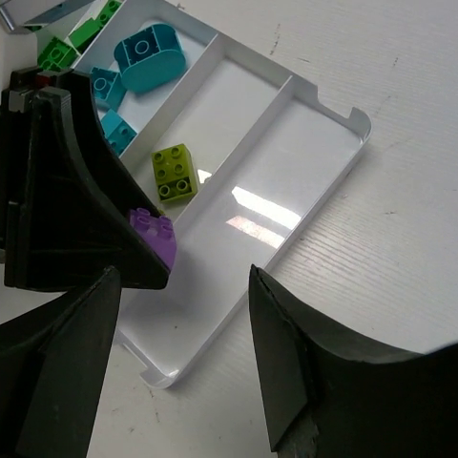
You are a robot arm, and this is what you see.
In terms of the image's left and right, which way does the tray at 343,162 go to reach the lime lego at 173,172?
left
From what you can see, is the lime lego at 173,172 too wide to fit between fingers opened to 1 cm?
yes
